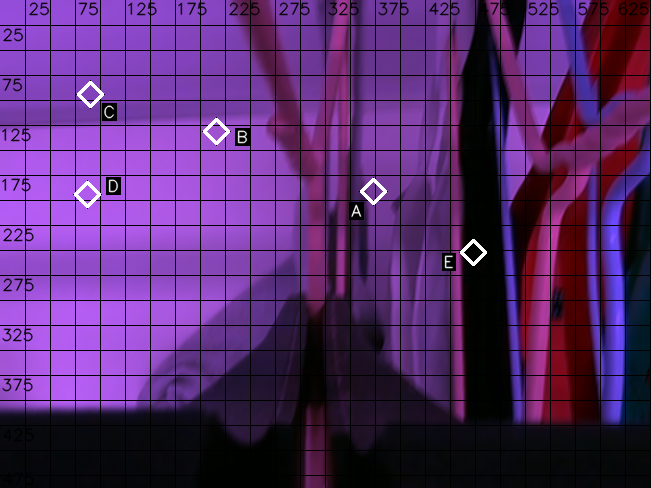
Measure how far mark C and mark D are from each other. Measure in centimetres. 11.9 cm
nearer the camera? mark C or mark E mark E
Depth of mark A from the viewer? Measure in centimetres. 59.0 cm
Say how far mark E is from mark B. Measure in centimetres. 41.2 cm
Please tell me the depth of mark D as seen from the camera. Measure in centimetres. 60.0 cm
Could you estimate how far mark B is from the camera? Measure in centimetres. 62.3 cm
